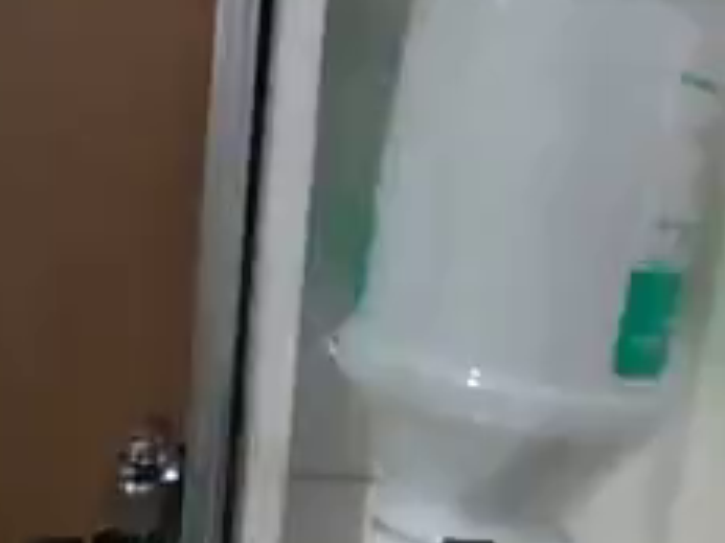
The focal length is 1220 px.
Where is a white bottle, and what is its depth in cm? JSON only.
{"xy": [535, 199], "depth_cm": 15.2}
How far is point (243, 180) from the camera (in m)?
0.154
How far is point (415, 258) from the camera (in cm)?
15.4
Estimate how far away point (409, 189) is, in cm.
15.4
